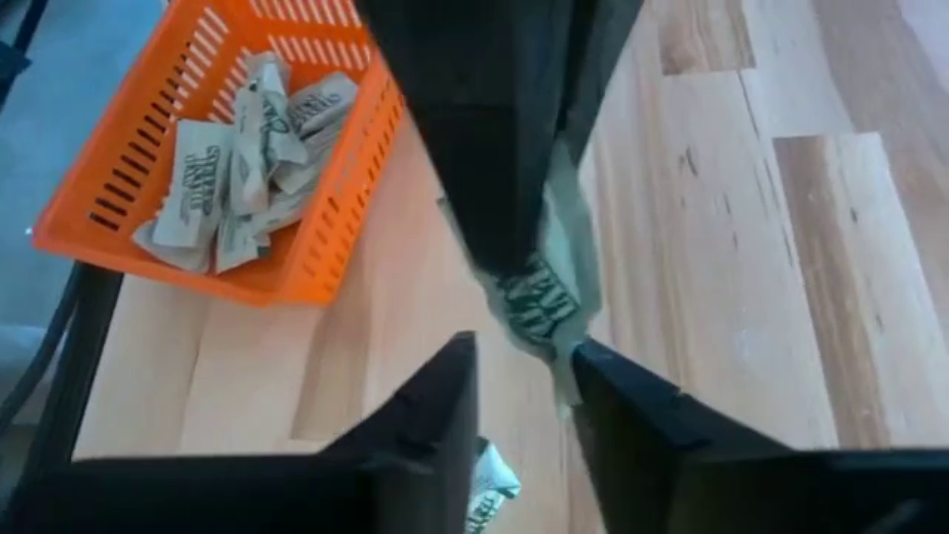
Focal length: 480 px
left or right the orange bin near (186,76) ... left
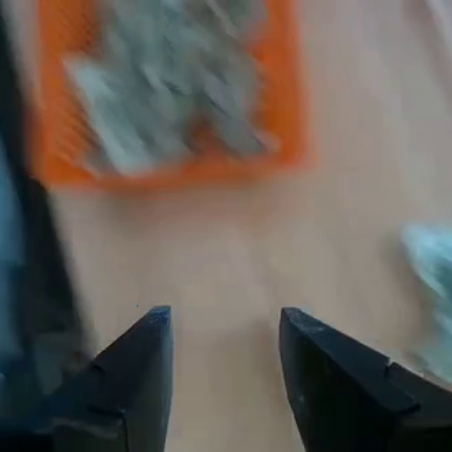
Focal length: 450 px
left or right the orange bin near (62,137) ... left
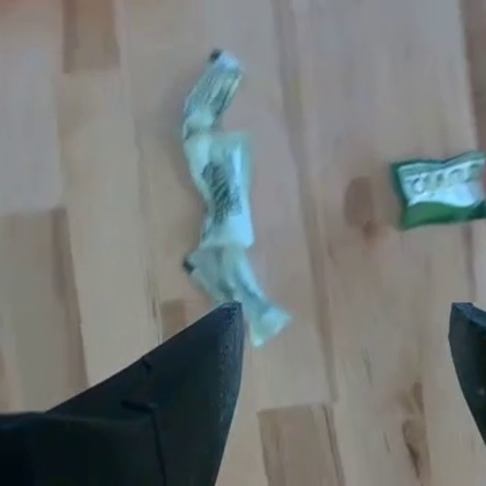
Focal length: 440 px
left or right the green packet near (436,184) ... right
